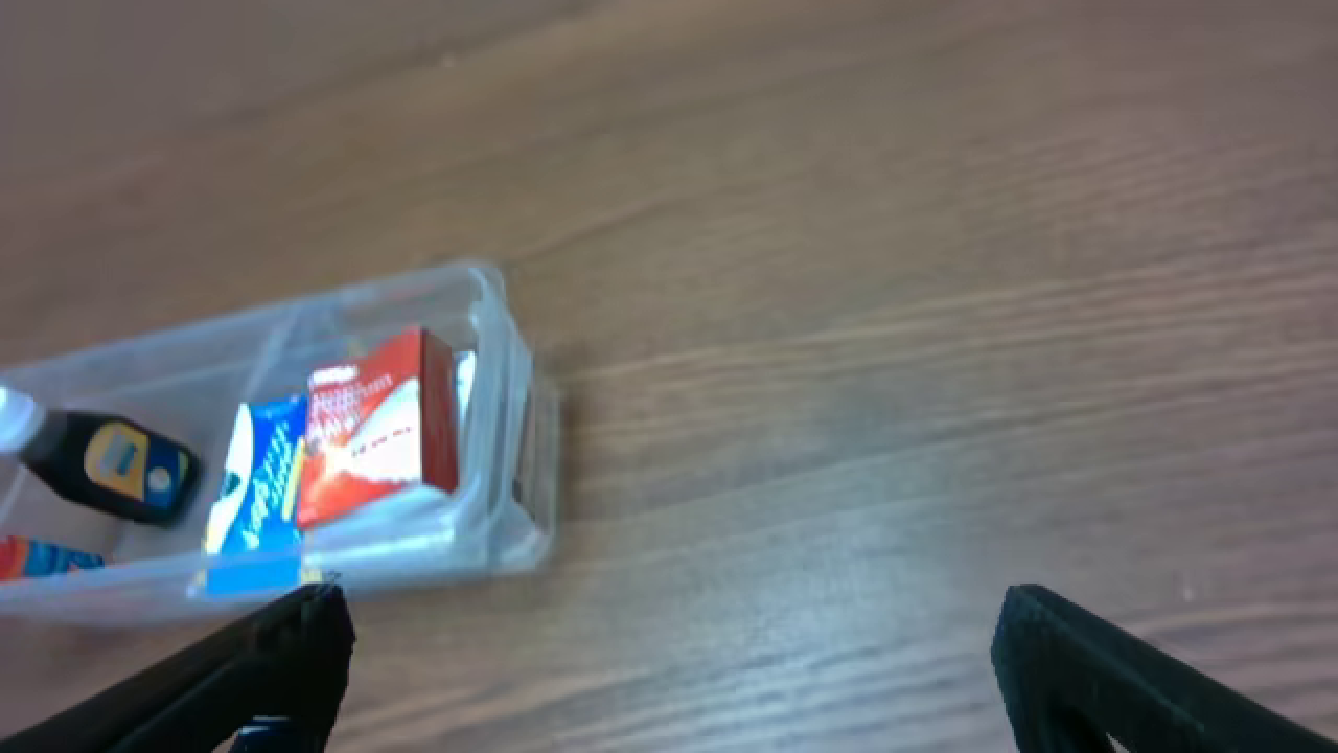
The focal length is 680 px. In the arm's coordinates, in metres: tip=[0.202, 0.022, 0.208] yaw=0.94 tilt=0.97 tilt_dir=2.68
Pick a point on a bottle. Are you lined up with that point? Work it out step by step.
Bottle: at (113, 467)
Where the gripper would land if lowered vertically: (794, 712)
Gap right in the image ≈ -0.372 m
Gap up in the image ≈ 0.126 m
Image right, in the arm's axes = (cos(yaw), sin(yaw)) = (cos(0.94), sin(0.94)) = (0.590, 0.808)
Image up, in the arm's axes = (-sin(yaw), cos(yaw)) = (-0.808, 0.590)
Move = gap right × image right + gap up × image up = -0.372 × (0.590, 0.808) + 0.126 × (-0.808, 0.590) = (-0.321, -0.226) m
Goal = tip + move = (0.202, 0.022) + (-0.321, -0.226) = (-0.119, -0.204) m
Length of the move = √((-0.321)² + (-0.226)²) = 0.393 m
Lined up (within 0.02 m)? 0.393 ≥ 0.02, so no
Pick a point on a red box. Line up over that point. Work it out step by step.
Red box: at (379, 450)
Where the gripper would land if lowered vertically: (794, 712)
Gap right in the image ≈ -0.174 m
Gap up in the image ≈ 0.107 m
Image right, in the arm's axes = (cos(yaw), sin(yaw)) = (cos(0.94), sin(0.94)) = (0.590, 0.808)
Image up, in the arm's axes = (-sin(yaw), cos(yaw)) = (-0.808, 0.590)
Move = gap right × image right + gap up × image up = -0.174 × (0.590, 0.808) + 0.107 × (-0.808, 0.590) = (-0.189, -0.077) m
Goal = tip + move = (0.202, 0.022) + (-0.189, -0.077) = (0.013, -0.055) m
Length of the move = √((-0.189)² + (-0.077)²) = 0.204 m
Lined up to begin with (within 0.02 m)? 0.204 ≥ 0.02, so no
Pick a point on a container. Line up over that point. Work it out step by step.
Container: at (174, 377)
Where the gripper would land if lowered vertically: (794, 712)
Gap right in the image ≈ -0.335 m
Gap up in the image ≈ 0.172 m
Image right, in the arm's axes = (cos(yaw), sin(yaw)) = (cos(0.94), sin(0.94)) = (0.590, 0.808)
Image up, in the arm's axes = (-sin(yaw), cos(yaw)) = (-0.808, 0.590)
Move = gap right × image right + gap up × image up = -0.335 × (0.590, 0.808) + 0.172 × (-0.808, 0.590) = (-0.337, -0.169) m
Goal = tip + move = (0.202, 0.022) + (-0.337, -0.169) = (-0.135, -0.147) m
Length of the move = √((-0.337)² + (-0.169)²) = 0.377 m
Lined up to begin with (within 0.02 m)? 0.377 ≥ 0.02, so no
